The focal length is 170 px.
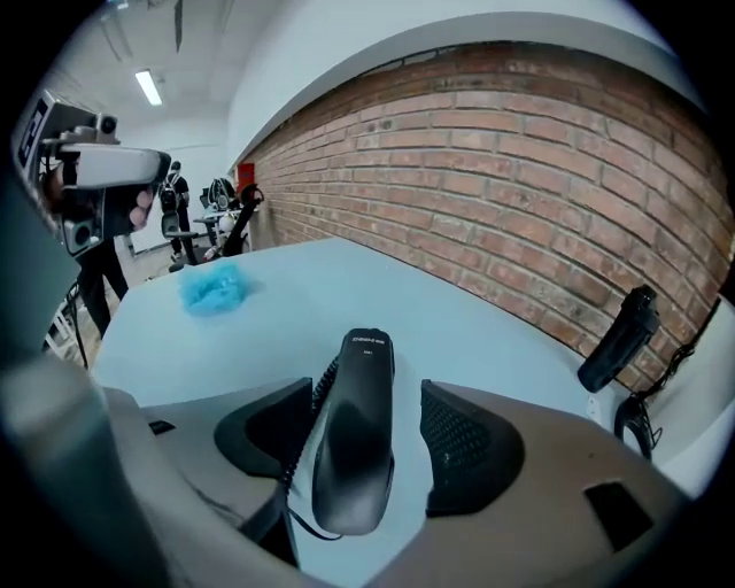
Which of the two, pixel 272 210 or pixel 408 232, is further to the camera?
pixel 272 210

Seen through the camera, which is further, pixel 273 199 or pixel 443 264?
pixel 273 199

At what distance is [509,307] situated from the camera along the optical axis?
36.0 cm

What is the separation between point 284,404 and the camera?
61 mm

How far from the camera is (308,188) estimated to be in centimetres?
85.0

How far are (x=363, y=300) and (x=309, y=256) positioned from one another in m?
0.273

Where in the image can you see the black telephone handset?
[354,461]

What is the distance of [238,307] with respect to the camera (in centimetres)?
28.4

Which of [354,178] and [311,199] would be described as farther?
[311,199]

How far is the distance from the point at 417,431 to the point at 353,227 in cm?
68.2

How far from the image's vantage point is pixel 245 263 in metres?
0.441

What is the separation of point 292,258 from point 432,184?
455mm

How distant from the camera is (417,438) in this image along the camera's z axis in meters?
0.144

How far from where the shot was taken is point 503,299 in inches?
14.43

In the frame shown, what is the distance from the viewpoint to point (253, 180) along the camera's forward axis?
5.282 ft

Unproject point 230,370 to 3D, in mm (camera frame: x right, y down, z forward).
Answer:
(-176, 102, 179)

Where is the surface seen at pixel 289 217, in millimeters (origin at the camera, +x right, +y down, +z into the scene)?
(-536, -516, 1106)

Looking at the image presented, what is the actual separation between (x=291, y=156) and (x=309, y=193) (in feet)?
1.234
